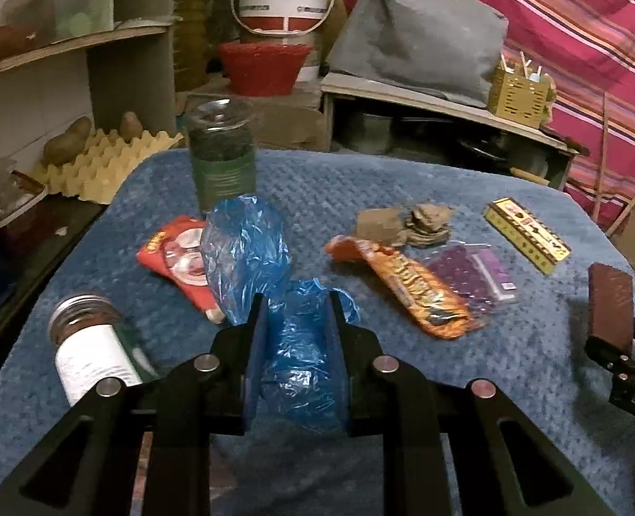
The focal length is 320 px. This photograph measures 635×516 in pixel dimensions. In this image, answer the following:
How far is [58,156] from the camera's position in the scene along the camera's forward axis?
18.94 inches

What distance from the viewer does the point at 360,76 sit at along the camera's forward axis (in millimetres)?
836

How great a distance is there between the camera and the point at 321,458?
0.16 meters

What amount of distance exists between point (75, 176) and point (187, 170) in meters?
0.33

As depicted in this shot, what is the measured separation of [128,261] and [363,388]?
261mm

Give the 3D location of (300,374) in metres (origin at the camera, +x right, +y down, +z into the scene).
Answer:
(-0.006, 0.043, 0.113)

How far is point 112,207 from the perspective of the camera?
0.33 metres

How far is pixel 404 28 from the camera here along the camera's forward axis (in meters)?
0.66

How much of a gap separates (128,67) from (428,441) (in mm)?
830

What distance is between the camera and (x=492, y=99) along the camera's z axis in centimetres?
70.8

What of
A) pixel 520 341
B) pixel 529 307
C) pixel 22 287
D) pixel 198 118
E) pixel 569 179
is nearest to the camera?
pixel 198 118

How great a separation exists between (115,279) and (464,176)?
466 millimetres

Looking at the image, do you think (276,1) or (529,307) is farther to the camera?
(276,1)

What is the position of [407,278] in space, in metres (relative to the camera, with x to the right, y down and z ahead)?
(0.074, 0.018, 0.259)

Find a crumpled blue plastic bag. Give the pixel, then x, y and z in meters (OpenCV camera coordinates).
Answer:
[243, 247], at (-0.034, -0.005, 0.148)

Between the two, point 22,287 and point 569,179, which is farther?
point 569,179

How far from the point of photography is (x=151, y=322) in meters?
0.22

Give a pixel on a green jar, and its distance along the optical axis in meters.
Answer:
[222, 153], 0.223 meters

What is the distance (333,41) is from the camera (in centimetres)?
84.7
